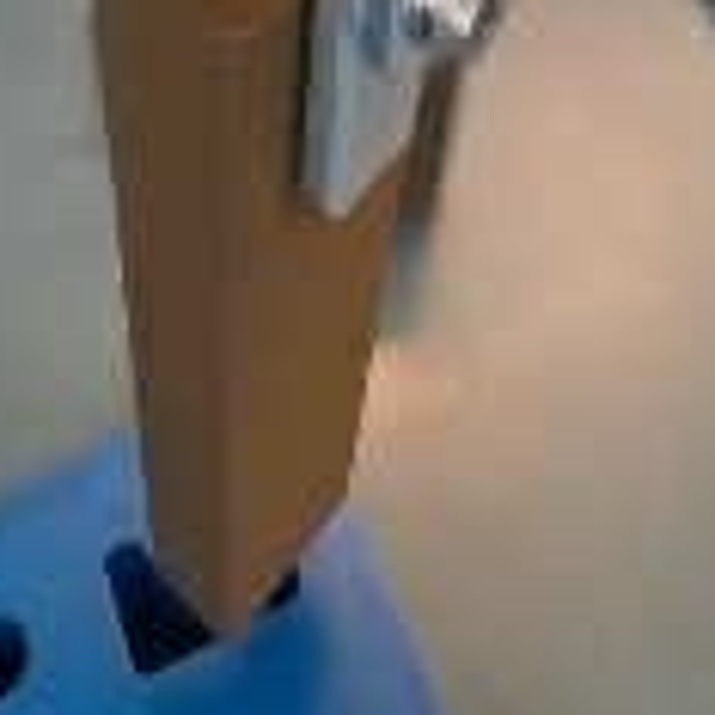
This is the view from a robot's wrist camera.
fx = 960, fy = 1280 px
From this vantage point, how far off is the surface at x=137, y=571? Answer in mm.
About 287 mm.
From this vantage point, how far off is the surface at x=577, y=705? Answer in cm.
About 32.4 cm.
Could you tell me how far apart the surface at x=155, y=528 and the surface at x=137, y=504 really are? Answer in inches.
About 1.9 in.
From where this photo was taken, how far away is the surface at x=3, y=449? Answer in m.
About 0.339 m.
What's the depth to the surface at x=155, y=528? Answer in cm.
About 23.5 cm.
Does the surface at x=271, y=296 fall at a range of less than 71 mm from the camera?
No.
